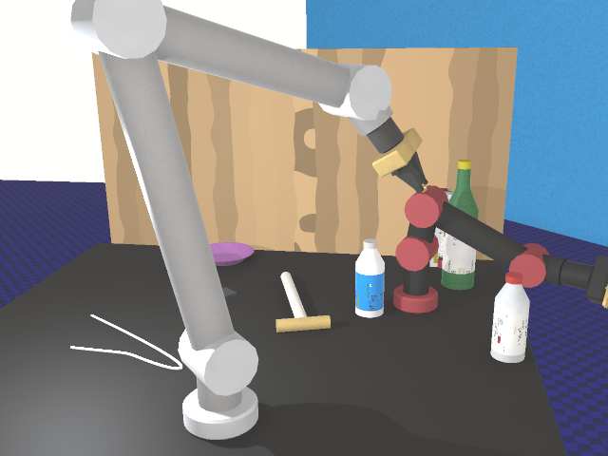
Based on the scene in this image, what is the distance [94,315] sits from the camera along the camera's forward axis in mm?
1427

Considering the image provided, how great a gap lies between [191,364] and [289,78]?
0.453 metres

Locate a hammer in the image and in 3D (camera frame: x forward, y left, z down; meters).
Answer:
(298, 312), at (1.384, 0.011, 0.176)

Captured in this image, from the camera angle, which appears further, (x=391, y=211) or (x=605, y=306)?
(x=391, y=211)

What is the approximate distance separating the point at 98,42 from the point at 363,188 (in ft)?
3.785

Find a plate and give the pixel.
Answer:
(230, 253)

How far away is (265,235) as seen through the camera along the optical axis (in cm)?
194.4

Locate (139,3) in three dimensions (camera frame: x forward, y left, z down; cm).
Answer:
(78.0, 19.5, -26.6)

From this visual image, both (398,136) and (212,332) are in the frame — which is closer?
(212,332)

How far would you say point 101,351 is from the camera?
4.183ft

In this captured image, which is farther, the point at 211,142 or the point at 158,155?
the point at 211,142

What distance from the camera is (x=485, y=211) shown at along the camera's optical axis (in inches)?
71.37

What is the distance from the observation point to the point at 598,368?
2.837 metres

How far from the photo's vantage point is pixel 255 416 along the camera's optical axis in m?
1.030

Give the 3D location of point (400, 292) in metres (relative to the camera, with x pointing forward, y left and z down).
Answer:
(1.454, -0.213, 0.141)

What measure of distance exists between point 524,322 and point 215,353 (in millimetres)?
582

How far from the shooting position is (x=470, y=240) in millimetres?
1378

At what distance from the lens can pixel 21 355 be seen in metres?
1.267

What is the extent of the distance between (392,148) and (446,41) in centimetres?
434.3
